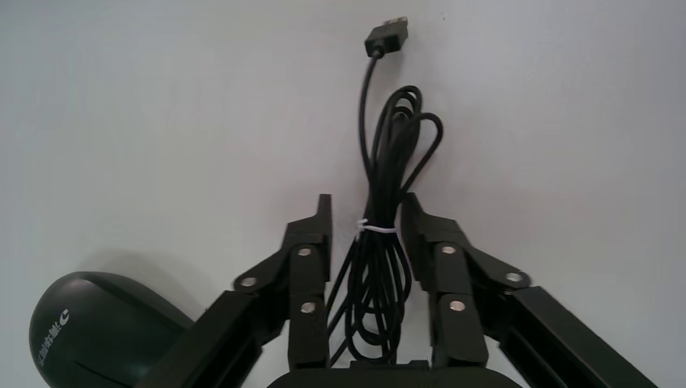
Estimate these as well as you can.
How far from the camera would you say the spot at pixel 473,85 is?
17.2cm.

Distance of the spot at pixel 665,251 from the lens?
15.4cm.

How far away from the viewer does the spot at pixel 496,35 sit?
17.1cm.

distance camera the spot at pixel 165,298
20.7cm.

I'd like the distance from the camera to the spot at pixel 19,164.
23.3cm.

